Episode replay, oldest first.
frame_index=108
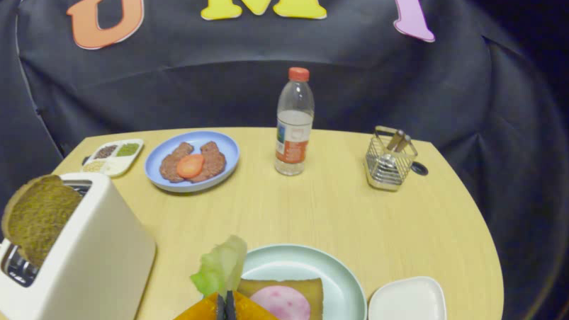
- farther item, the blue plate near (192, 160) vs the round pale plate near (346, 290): The blue plate.
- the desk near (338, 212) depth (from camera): 39 centimetres.
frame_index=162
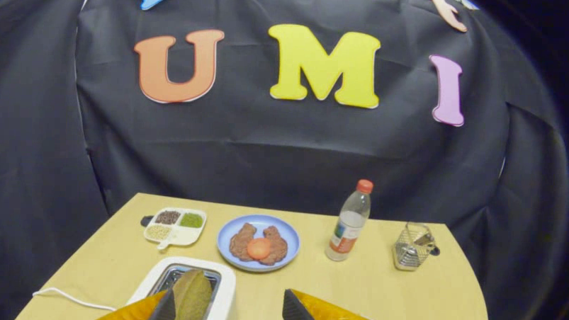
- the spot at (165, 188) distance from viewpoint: 78 centimetres.
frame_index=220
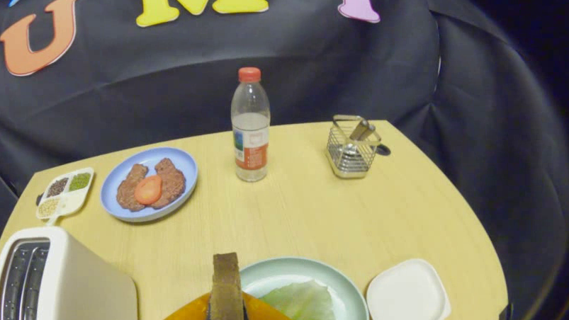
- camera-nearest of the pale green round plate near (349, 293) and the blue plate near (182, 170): The pale green round plate.
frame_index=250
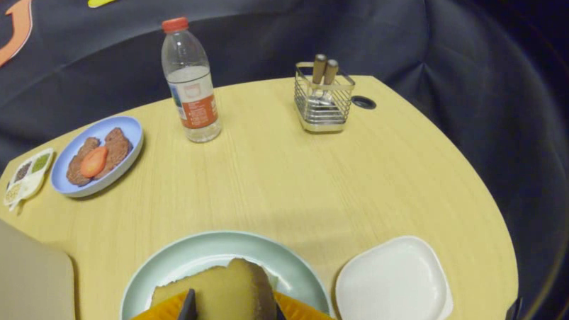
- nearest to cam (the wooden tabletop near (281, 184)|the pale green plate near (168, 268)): The pale green plate.
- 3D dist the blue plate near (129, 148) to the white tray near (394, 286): 46 centimetres.
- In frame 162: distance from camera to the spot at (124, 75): 61 centimetres.
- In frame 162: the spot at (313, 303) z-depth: 11 centimetres.
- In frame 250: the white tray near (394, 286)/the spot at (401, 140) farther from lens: The spot at (401, 140).
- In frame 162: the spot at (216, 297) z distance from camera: 21 centimetres.
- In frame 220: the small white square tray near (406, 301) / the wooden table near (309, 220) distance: 23 centimetres.
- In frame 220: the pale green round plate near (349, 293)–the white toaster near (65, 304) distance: 32 centimetres.
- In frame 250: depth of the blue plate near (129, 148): 33 centimetres.
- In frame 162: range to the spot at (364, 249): 56 centimetres.
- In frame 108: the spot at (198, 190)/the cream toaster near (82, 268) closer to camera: The cream toaster near (82, 268).
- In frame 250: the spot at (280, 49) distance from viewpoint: 60 centimetres.
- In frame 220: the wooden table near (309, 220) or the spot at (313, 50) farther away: The spot at (313, 50).
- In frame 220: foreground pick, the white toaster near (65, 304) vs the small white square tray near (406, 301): The white toaster.
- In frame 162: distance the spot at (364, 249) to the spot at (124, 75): 100 centimetres.
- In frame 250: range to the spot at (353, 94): 50 centimetres.
